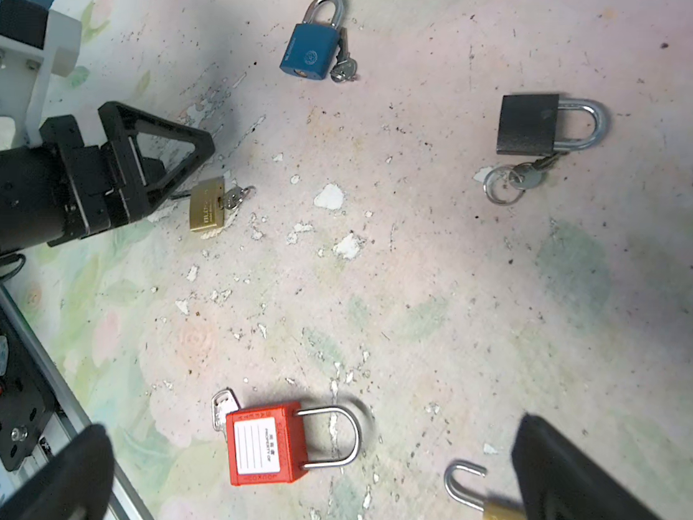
- Compare the blue padlock at pixel column 312, row 50 with the black padlock at pixel column 528, row 123: which one is closer to the camera?
- The black padlock is nearer the lens.
- Am I right that the black padlock at pixel column 528, row 123 is wider than 0.6 inches? Write 1 for yes and 0 for no.
- 1
- How far does the camera sit from the red padlock at pixel column 266, row 434, in inches? No need to be exact.
- It's about 10 inches away.
